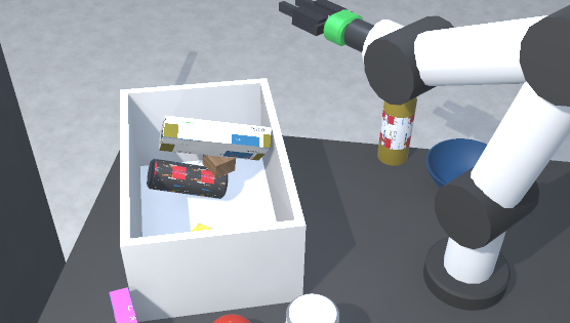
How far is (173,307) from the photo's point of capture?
1.08 metres

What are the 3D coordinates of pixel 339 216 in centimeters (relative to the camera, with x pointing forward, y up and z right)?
(126.6, -9.9, 9.9)

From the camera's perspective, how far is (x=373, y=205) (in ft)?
4.23

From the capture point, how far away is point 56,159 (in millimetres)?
2483

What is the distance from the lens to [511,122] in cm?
89.9

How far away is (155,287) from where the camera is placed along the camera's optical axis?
104.1 cm

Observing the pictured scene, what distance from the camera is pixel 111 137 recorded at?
2.58 meters

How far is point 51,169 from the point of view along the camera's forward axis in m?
2.44

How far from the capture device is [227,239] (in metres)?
1.00

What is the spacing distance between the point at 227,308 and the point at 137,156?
376 millimetres

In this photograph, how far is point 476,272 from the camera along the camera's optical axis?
3.566 ft

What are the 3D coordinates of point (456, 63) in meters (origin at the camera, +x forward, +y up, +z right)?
(0.949, 0.132, 0.230)

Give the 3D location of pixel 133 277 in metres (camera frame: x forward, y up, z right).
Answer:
(1.019, -0.167, -0.217)

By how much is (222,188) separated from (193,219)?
78 mm
